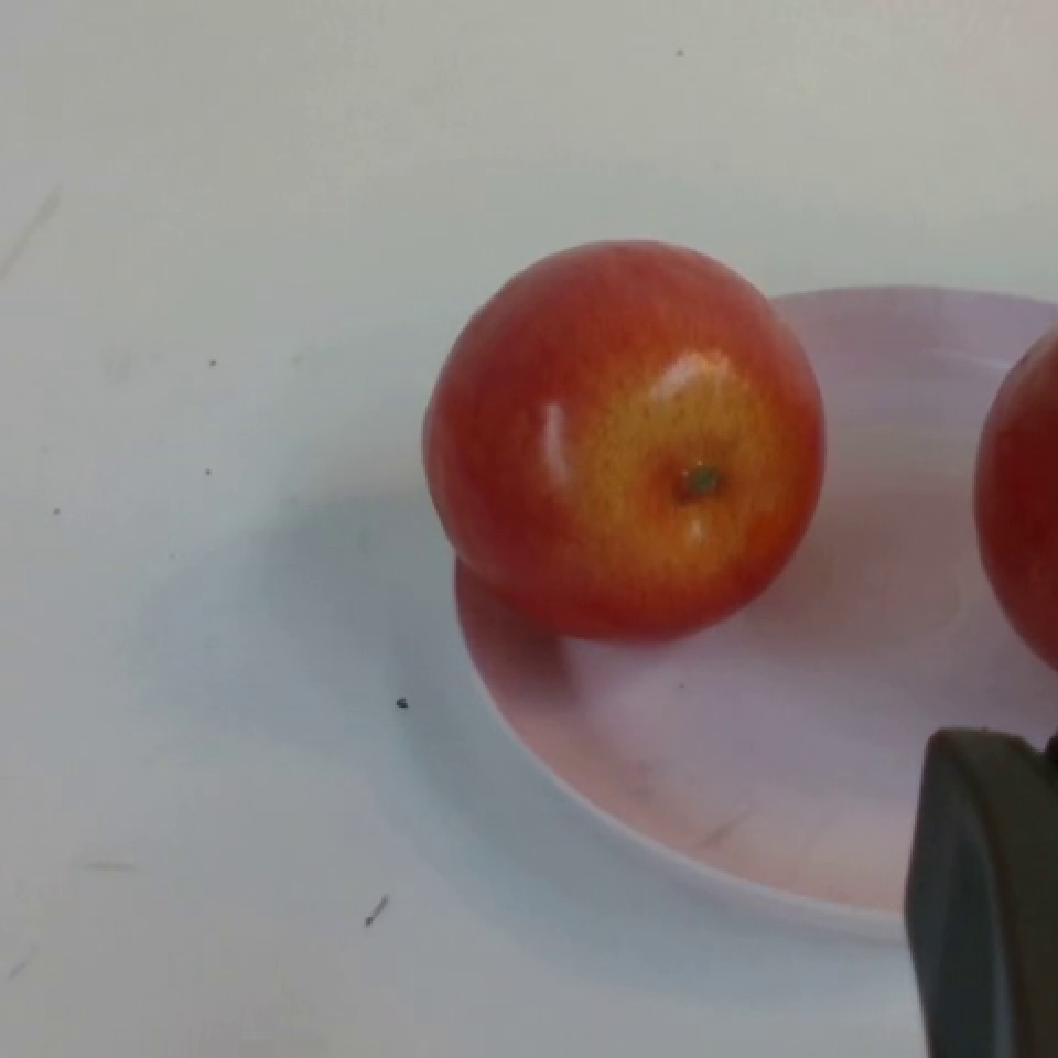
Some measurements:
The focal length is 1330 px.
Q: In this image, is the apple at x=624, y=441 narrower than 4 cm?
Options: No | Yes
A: No
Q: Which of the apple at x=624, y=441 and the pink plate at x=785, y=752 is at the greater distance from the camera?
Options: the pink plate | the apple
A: the pink plate
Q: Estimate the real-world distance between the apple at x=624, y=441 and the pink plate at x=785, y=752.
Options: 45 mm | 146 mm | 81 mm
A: 81 mm
